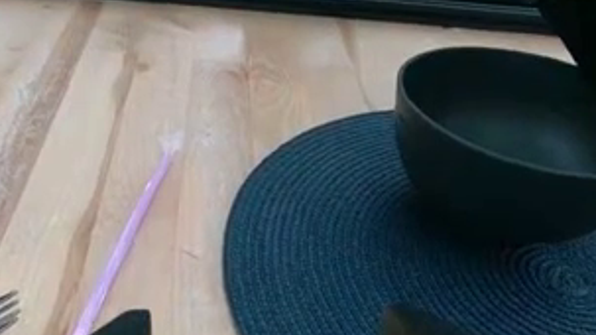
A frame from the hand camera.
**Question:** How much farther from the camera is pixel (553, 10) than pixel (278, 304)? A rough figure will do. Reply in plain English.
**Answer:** Pixel (553, 10) is farther by 10 cm.

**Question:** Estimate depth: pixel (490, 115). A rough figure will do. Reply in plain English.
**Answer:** 44 cm from the camera.

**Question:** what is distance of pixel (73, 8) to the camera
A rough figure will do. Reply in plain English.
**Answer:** It's about 60 cm away.

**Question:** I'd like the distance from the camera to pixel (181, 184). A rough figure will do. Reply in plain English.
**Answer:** Estimated at 39 cm.

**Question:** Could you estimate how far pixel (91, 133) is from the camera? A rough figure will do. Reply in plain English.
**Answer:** Close to 42 cm.

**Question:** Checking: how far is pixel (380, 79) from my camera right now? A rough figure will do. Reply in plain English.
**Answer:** I'd estimate 56 cm.

